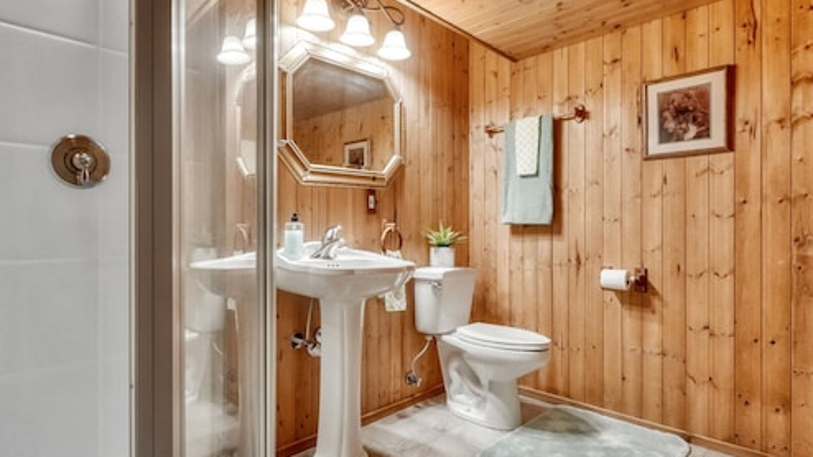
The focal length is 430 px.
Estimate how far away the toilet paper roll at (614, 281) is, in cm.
215.6
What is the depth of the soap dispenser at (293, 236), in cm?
171.3
